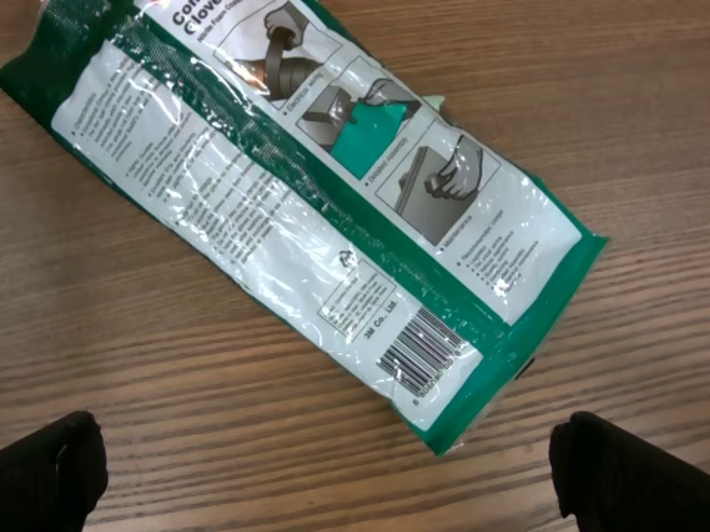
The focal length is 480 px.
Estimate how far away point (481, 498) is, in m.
0.266
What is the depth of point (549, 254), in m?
0.238
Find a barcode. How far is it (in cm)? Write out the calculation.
Position in the image: (420, 355)
Opposite edges: (398, 382), (445, 325)
Size in pixels = √((445 - 398)² + (382 - 325)²) = 74 px
Physical size ≈ 3.6 cm
Depth = focal length × physical size / size in pixels = 480 × 3.6 / 74 = 23.4 cm
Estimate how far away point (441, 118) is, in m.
0.226
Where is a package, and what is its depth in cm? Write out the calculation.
Position in the image: (408, 249)
Opposite edges: (219, 265), (382, 66)
Size in pixels = √((382 - 219)² + (265 - 66)²) = 257 px
Physical size ≈ 12.1 cm
Depth = focal length × physical size / size in pixels = 480 × 12.1 / 257 = 22.6 cm
